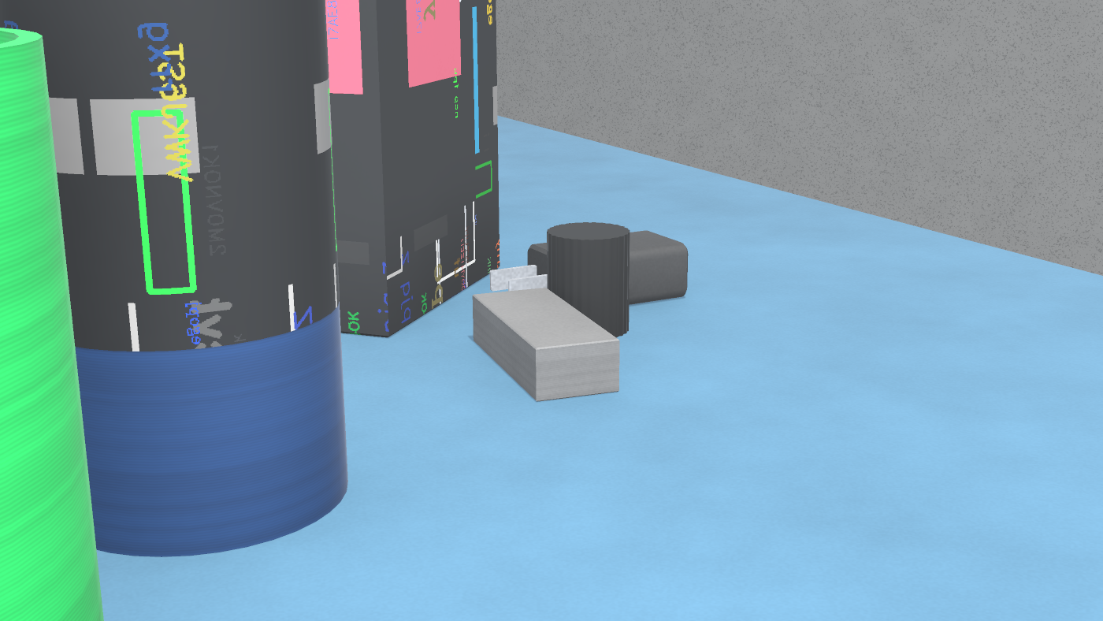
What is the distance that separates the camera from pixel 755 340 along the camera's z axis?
37.9 cm

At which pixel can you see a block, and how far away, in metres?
(546, 343), 0.329 metres

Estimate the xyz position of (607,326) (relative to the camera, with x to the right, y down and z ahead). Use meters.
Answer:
(0.016, 0.005, 0.379)

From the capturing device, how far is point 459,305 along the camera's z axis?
416 millimetres

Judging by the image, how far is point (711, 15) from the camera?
9.173 feet

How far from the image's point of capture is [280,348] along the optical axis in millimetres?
247

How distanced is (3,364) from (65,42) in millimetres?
76

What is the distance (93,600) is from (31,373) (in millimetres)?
42

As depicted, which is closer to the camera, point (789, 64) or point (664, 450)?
point (664, 450)

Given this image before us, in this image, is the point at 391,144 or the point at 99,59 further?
the point at 391,144

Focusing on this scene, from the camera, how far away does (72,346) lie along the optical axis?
0.19m

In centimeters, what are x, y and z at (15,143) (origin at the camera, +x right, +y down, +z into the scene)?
(-6.8, -2.1, 16.9)

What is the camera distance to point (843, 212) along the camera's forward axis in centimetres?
55.3

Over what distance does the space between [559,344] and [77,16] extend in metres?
0.14

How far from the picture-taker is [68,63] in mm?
224

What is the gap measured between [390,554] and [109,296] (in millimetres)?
69

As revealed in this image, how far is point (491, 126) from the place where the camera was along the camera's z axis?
0.44 m

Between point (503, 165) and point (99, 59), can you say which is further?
point (503, 165)
